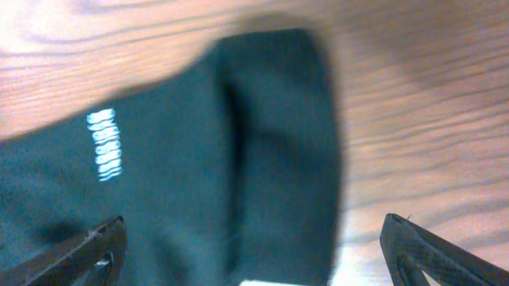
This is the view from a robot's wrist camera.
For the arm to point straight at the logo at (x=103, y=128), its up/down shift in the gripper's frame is 0.03 m down.
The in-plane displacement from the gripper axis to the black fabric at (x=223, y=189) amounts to 0.03 m left and 0.06 m down.
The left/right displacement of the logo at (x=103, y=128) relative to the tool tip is 0.16 m left.
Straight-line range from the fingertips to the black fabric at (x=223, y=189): 0.13 m.
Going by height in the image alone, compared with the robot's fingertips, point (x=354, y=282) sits lower.
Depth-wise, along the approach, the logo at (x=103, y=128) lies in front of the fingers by 0.18 m.
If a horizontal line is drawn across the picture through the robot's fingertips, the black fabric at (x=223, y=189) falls above it.
